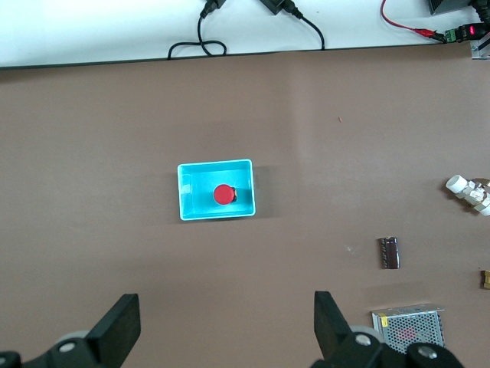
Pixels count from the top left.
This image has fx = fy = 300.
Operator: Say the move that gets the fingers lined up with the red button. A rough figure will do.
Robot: 34 mm left / 16 mm up
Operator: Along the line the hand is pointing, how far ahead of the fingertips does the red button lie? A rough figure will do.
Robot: 394 mm
